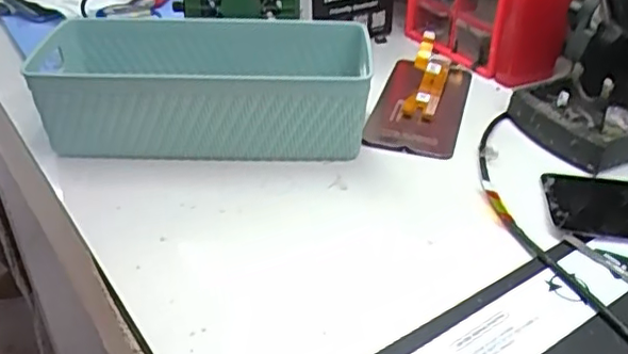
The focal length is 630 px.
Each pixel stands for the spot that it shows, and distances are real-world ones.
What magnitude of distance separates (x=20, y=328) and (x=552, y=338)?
1291 millimetres

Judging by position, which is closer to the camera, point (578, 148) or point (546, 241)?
point (546, 241)

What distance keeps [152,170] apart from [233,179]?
0.195 feet

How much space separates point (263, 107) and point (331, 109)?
49mm

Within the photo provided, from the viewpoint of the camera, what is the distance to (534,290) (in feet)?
1.169

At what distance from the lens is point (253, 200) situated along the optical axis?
439 millimetres

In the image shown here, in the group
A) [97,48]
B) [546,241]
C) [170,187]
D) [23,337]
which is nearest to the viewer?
[546,241]

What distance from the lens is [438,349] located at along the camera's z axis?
32.3 cm

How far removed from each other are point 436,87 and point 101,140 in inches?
11.27

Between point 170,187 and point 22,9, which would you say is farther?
point 22,9

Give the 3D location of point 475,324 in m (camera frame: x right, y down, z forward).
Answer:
(0.086, 0.079, 0.337)

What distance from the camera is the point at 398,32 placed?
0.675m

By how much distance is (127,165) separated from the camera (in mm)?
457

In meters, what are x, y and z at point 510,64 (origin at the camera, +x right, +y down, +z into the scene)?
(0.175, -0.100, 0.562)

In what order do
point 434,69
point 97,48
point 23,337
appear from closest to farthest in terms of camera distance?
point 97,48
point 434,69
point 23,337

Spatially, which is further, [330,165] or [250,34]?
[250,34]

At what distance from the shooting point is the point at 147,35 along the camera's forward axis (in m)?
0.476

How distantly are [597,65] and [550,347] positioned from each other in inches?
9.60

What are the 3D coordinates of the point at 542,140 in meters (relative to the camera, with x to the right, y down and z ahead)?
(0.174, -0.028, 0.481)

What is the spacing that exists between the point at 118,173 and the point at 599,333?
0.324 metres

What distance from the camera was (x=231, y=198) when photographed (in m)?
0.425

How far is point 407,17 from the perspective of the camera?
0.664 meters

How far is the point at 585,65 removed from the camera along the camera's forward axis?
0.478 meters
